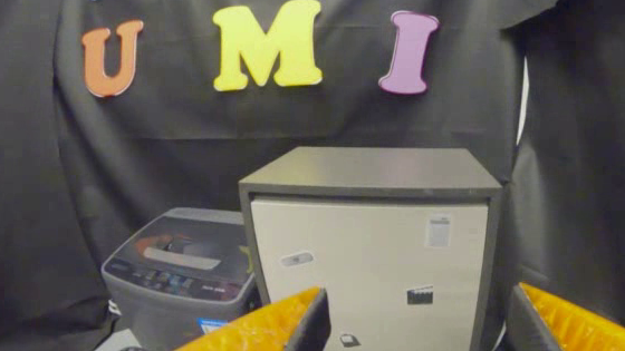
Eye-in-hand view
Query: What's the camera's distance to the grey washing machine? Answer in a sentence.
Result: The grey washing machine sits 72.6 centimeters from the camera.
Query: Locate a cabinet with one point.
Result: (372,282)
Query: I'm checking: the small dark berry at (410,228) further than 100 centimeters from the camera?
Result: This image doesn't seem to have a small dark berry in it.
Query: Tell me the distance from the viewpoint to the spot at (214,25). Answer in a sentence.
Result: The range from the camera to the spot at (214,25) is 108.5 centimeters.
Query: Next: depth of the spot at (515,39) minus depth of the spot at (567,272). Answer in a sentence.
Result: The camera's distance to the spot at (515,39) is greater than its distance to the spot at (567,272) by 12.2 centimeters.
